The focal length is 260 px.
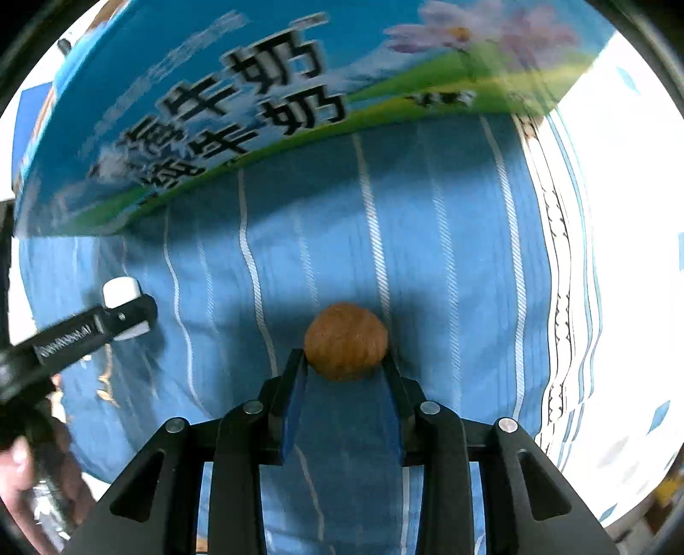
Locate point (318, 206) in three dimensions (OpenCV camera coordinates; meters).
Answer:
(-0.011, -0.038, 0.121)

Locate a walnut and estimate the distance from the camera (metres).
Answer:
(345,340), 0.103 metres

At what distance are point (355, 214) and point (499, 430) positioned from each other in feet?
0.336

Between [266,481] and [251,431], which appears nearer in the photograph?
[251,431]

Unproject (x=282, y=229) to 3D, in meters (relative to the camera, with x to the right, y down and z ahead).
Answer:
(-0.029, -0.029, 0.126)

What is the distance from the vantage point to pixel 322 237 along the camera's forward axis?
12.1 centimetres

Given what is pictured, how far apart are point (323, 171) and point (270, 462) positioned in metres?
0.121

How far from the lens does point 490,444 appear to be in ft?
0.191

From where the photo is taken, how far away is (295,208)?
4.86 inches

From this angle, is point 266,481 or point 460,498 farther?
point 266,481

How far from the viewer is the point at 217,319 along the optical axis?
0.461 ft

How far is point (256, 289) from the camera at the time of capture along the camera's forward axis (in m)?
0.132

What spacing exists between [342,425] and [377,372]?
0.126 feet

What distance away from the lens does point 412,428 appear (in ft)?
0.219

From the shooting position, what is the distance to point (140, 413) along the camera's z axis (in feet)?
0.591

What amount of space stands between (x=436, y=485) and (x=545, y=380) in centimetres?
10.4

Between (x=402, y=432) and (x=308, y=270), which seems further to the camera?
(x=308, y=270)

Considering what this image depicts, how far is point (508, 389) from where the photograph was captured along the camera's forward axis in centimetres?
10.6
